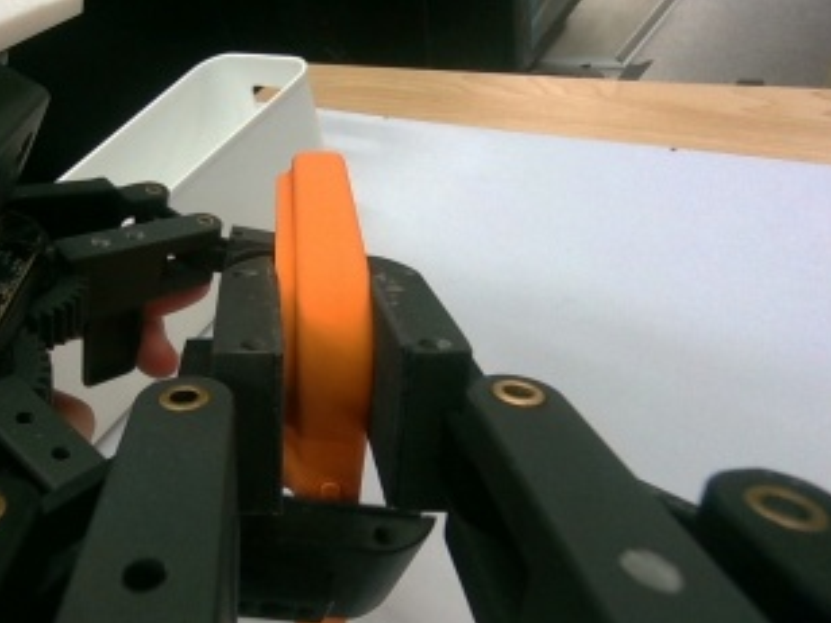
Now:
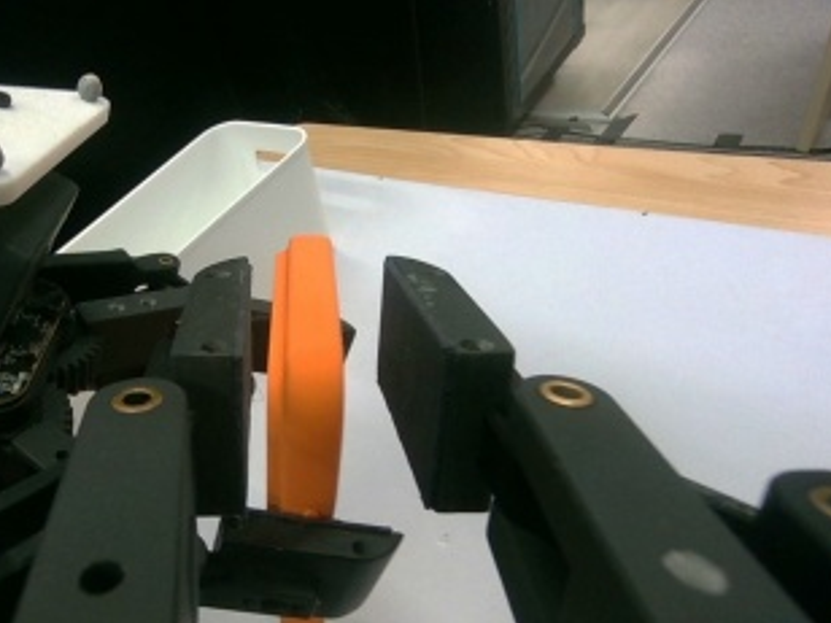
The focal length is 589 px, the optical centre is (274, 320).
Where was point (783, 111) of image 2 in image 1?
[808, 55]
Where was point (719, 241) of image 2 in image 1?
[755, 177]
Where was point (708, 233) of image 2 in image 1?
[743, 169]
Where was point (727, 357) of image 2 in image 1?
[763, 301]
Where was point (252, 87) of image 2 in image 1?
[250, 33]
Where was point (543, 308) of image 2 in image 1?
[561, 252]
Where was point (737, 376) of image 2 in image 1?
[775, 321]
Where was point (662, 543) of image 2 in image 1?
on the gripper
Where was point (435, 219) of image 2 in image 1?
[445, 160]
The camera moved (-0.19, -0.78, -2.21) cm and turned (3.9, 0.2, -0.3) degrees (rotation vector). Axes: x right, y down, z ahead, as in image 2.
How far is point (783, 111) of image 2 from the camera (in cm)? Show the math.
Match in image 1: (808, 55)
Lens distortion: small
With the camera's turn undone = (808, 55) rotated by (-3.9, -0.2, 0.3) degrees = (791, 105)
Shift in x = 791 - 783 = 8 px, too small to triangulate
Estimated depth ≈ 146.9 cm
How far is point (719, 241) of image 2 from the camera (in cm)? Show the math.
Match in image 1: (755, 177)
Lens distortion: small
With the camera's turn undone = (755, 177) rotated by (-3.9, -0.2, 0.3) degrees = (746, 222)
Shift in x = 746 - 719 = 27 px
Pixels from centre = 746 - 274 = 472 px
Depth = (focal length * move right - pixels from centre * move ahead) / shift = (589 * (-0.19) - 472 * (-2.21)) / 27 = (-111.91 - (-1043.12)) / 27 = 931.21 / 27 = 34.5 cm
